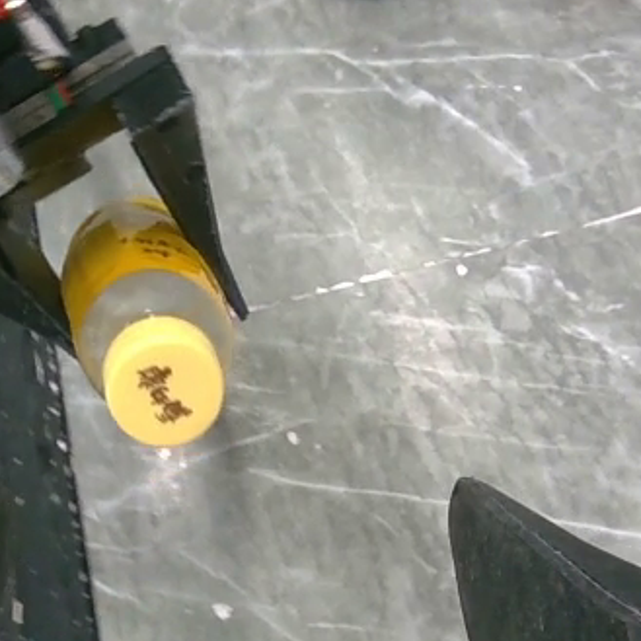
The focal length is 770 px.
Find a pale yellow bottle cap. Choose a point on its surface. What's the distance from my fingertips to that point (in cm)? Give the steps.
Where the fingertips would meet: pixel (228, 497), depth ≈ 14.9 cm
Pale yellow bottle cap: pixel (160, 365), depth ≈ 18.5 cm
Ahead = object depth − fingertip depth = 18.5 − 14.9 = 3.6 cm
Right of the fingertips ≈ -1.7 cm
Down from the fingertips ≈ -2.7 cm
Total distance = √(ahead² + right² + down²) = √(3.6² + (-1.7)² + (-2.7)²) = 4.8 cm
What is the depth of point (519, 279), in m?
0.453
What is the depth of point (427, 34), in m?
0.499
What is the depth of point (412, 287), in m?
0.461
